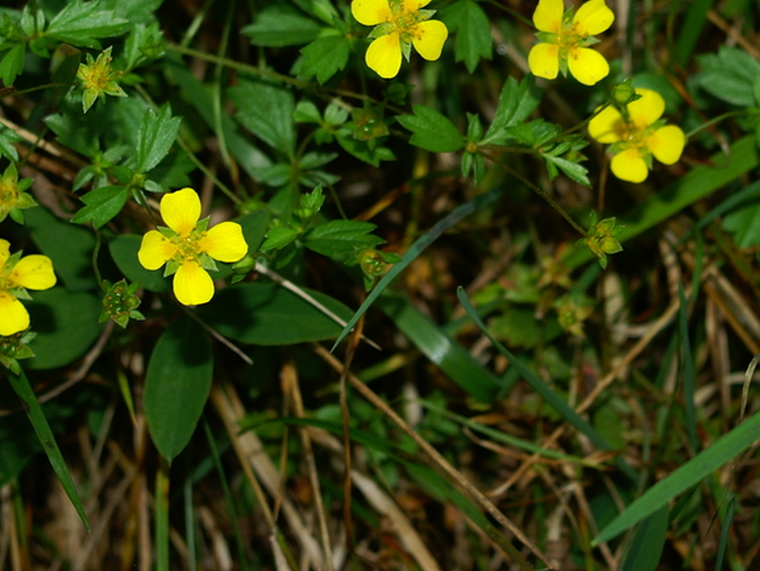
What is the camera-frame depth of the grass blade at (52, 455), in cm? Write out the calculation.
Opposite edges: (11, 371), (90, 528)
Physical size parallel to the image plane: about 1.9 cm
Size in pixels = sqrt((90 - 11)^2 + (528 - 371)^2) = 176 px
Focal length: about 5250 px
Distance = focal length * physical size / size in pixels = 5250 * 1.9 / 176 = 56.7 cm
